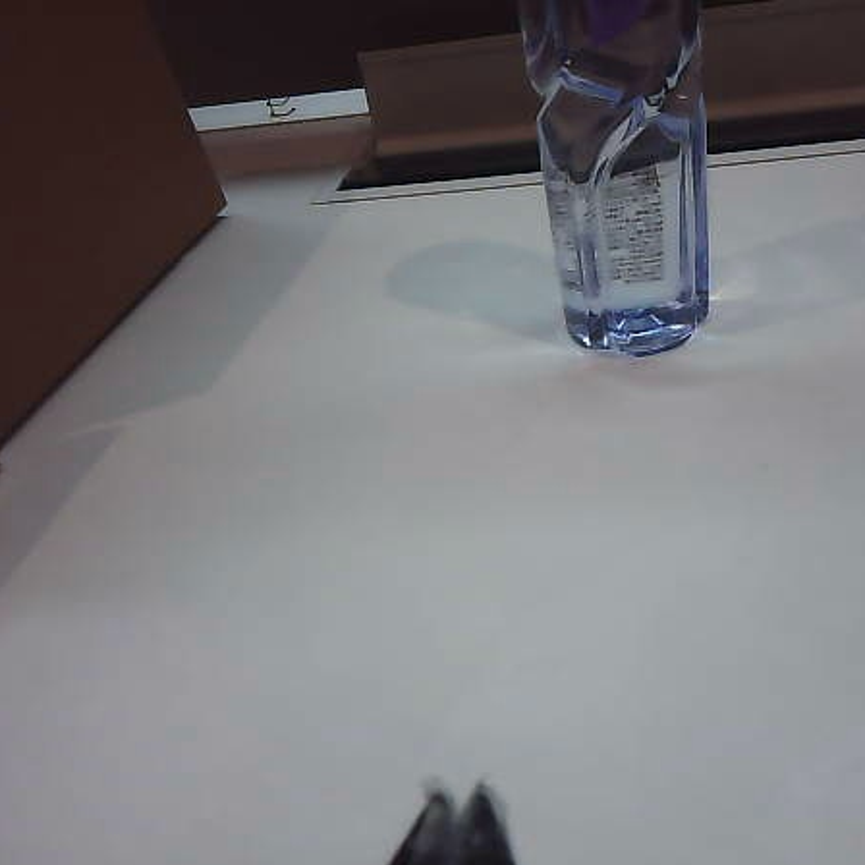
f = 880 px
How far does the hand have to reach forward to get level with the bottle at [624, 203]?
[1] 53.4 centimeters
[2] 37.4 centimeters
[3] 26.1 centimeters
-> 3
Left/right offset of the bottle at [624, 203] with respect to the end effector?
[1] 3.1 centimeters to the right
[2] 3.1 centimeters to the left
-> 1
